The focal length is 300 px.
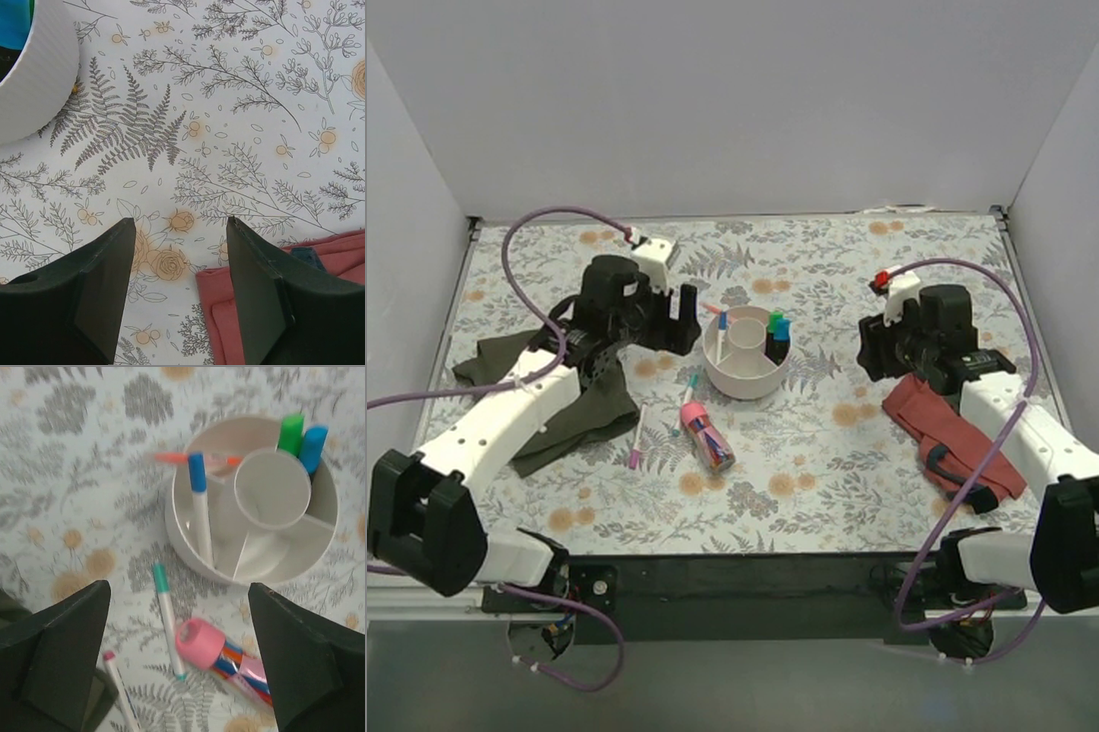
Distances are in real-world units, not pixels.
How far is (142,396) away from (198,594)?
23.5 centimetres

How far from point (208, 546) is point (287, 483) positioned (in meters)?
0.083

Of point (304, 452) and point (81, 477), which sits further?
point (81, 477)

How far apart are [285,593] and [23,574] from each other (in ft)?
0.936

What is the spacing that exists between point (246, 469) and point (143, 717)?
263 mm

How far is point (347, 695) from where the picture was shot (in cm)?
6.3

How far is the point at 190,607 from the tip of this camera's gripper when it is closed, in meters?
0.181

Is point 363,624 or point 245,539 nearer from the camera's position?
point 245,539

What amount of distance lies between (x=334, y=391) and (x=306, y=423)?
6.3 centimetres

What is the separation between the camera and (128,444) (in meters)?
0.334

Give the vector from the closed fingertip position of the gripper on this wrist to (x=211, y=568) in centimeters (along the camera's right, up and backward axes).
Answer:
(2.4, 0.4, -8.6)

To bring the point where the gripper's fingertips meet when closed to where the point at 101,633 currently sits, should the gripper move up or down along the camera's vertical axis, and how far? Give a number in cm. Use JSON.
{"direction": "down", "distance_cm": 2.0}

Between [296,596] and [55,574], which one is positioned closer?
[55,574]

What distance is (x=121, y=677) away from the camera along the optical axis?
0.305 m

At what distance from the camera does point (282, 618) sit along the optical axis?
102 mm

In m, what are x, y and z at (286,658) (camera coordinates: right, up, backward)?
(0.034, -0.036, -0.098)

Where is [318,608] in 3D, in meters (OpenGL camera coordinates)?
(0.160, -0.069, -0.349)

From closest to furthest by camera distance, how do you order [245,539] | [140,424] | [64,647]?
[64,647]
[245,539]
[140,424]

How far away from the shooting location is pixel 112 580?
315 millimetres

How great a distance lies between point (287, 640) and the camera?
9.7 centimetres

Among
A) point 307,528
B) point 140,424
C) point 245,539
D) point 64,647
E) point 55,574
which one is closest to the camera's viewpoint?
point 64,647

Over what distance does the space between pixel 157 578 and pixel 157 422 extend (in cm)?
17.7

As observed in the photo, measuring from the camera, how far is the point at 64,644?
0.094 meters

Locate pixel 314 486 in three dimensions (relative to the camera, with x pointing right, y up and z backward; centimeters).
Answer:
(12.2, 5.8, -27.6)

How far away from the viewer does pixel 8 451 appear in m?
0.312

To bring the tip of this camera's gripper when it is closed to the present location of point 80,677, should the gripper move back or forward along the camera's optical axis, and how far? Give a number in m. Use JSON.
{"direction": "back", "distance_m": 0.039}

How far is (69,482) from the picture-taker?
319mm
